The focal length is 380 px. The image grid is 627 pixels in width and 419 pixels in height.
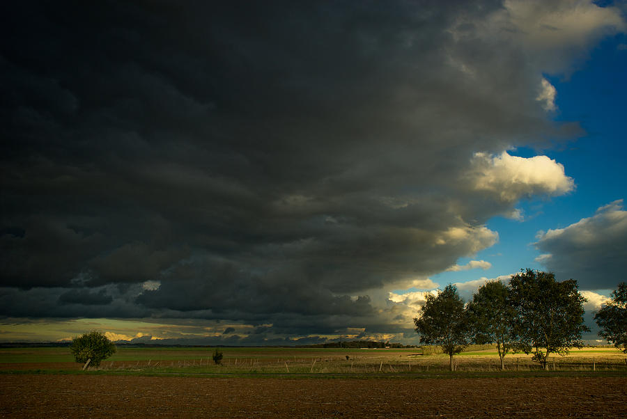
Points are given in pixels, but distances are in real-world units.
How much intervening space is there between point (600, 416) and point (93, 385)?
4848 cm

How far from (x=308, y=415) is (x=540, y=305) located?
55.9 m

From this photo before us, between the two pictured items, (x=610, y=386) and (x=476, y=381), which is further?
(x=476, y=381)

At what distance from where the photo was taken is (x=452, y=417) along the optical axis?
2164 centimetres

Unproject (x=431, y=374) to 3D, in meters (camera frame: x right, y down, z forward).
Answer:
(17.09, 23.84, 55.03)

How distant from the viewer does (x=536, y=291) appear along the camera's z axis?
6419cm

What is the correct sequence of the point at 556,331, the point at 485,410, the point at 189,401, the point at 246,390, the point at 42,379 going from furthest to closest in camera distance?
the point at 556,331, the point at 42,379, the point at 246,390, the point at 189,401, the point at 485,410

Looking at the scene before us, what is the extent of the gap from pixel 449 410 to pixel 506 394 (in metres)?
10.4

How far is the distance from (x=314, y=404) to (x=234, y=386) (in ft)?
56.6

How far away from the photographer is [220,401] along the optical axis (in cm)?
3108

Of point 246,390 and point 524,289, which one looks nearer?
point 246,390

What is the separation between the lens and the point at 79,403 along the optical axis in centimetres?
3095

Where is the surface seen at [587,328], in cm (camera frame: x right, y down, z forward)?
(4343, 1893, 6025)

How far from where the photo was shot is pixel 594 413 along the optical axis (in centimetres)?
2200

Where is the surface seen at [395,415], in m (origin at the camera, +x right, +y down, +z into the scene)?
(4.91, 12.39, 22.81)

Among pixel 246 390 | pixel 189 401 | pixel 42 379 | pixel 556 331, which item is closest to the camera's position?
pixel 189 401

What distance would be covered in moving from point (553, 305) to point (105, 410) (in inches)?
2578

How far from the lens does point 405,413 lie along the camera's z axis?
23656 millimetres

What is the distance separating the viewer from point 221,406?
1108 inches

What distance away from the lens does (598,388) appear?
33.9m

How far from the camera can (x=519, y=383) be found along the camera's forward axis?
131 feet

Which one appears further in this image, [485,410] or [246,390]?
[246,390]

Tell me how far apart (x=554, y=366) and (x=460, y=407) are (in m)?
41.5
